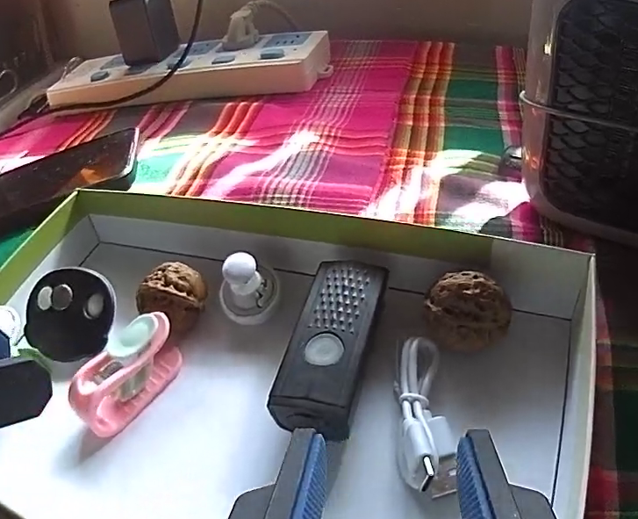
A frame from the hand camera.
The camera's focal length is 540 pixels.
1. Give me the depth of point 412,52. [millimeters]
It's 434 millimeters away.
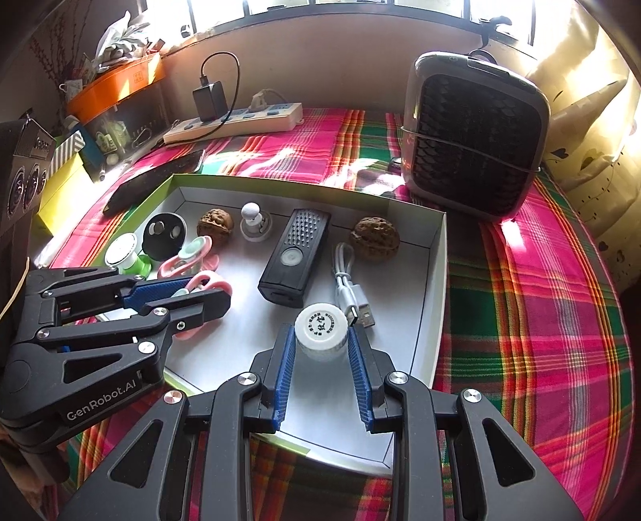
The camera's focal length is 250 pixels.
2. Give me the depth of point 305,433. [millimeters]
It's 101 millimeters away.
